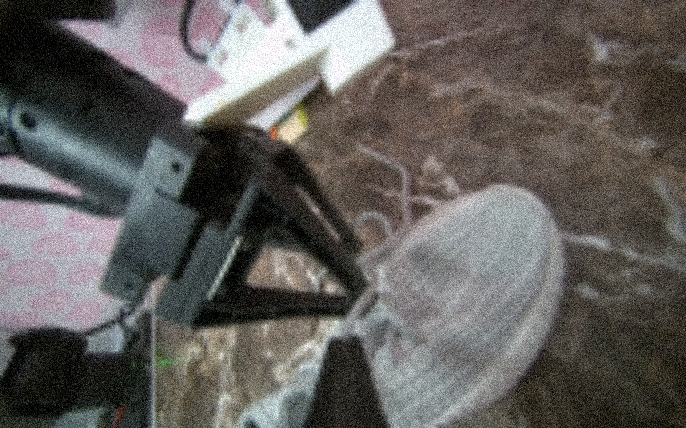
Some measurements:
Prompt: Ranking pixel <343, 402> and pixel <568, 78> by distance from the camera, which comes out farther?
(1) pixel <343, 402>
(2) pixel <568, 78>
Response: 2

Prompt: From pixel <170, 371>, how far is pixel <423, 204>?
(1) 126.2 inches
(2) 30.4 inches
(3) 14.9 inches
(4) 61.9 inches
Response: 3

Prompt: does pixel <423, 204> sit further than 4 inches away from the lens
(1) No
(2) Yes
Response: 2

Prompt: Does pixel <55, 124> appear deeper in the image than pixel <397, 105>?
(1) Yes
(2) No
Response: 2

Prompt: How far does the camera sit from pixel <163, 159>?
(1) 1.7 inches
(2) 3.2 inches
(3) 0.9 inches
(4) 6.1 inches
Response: 2

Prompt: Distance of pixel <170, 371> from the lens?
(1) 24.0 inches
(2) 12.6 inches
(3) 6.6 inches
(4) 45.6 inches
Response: 2

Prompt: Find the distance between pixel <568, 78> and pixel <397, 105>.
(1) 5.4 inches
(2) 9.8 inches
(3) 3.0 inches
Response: 1

